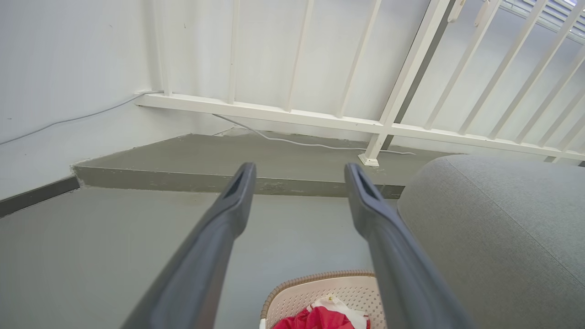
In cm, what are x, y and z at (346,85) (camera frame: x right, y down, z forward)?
(18.5, -24.1, 75.1)

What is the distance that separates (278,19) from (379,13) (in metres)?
0.368

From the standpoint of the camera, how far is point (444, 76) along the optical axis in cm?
95.0

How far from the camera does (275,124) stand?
99.6cm

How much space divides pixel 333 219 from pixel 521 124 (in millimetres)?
1056

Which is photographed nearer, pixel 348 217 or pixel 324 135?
pixel 348 217

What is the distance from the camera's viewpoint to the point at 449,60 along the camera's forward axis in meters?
0.911

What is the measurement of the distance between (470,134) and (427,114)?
0.204 meters

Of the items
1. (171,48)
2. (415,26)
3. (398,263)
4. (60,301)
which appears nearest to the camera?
(398,263)

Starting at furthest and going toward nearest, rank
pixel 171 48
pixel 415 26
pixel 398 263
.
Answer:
pixel 415 26 → pixel 171 48 → pixel 398 263

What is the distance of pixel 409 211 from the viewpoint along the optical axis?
0.624 m

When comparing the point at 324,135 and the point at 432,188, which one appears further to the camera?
the point at 324,135

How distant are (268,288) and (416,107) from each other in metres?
0.988

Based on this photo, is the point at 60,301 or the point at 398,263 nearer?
the point at 398,263

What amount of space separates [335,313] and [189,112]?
30.13 inches

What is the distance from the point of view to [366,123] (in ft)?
2.694

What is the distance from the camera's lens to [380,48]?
2.857 feet

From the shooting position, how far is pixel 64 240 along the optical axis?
1.641 feet

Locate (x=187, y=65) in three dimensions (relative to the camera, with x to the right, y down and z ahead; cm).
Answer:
(-34.1, -29.9, 72.0)

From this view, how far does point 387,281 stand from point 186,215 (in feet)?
2.213

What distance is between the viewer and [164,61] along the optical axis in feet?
2.044

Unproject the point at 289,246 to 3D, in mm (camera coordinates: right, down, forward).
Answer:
(-4, 250, 617)

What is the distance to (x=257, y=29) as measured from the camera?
2.638ft
